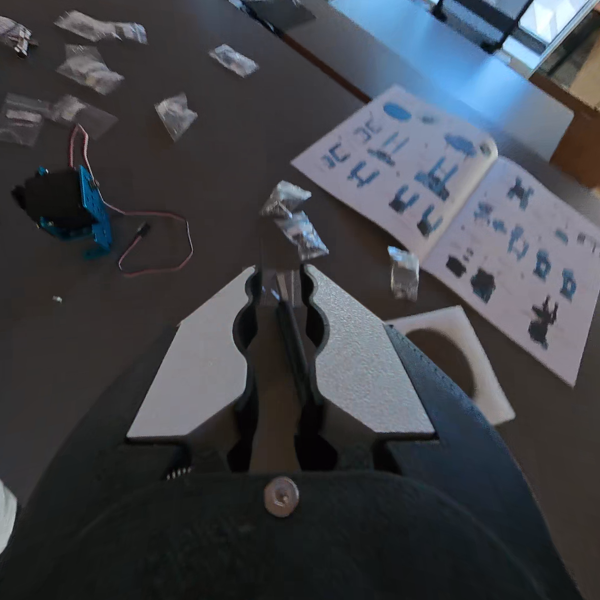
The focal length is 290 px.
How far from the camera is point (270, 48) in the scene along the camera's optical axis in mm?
442

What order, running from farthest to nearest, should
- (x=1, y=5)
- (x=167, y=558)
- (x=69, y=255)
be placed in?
(x=1, y=5), (x=69, y=255), (x=167, y=558)

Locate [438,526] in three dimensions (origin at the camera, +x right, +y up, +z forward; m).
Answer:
(0.022, -0.036, 0.049)

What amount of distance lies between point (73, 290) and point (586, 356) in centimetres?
55.3

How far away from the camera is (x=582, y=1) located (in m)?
2.19

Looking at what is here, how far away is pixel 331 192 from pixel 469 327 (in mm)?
219

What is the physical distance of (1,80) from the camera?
303 millimetres

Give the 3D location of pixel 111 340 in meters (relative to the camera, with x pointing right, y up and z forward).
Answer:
(-0.161, -0.033, 0.240)

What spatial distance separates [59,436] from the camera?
20.9 centimetres

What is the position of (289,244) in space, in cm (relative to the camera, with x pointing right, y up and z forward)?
(-1.4, 6.3, 32.0)

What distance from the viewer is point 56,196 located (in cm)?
21.3

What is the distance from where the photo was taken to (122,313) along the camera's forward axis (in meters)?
0.25

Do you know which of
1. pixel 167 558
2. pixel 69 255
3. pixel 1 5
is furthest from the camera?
pixel 1 5

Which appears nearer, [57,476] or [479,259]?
[57,476]

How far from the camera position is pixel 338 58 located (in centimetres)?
47.5

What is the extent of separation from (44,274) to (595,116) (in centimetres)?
310.4

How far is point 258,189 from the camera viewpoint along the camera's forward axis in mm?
337

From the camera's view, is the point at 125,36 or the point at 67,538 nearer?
the point at 67,538

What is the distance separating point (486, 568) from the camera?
45mm

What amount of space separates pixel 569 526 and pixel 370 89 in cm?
58.7

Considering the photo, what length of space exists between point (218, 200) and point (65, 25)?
1.070 ft

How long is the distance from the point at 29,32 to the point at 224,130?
0.875 feet

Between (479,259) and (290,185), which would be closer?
(290,185)
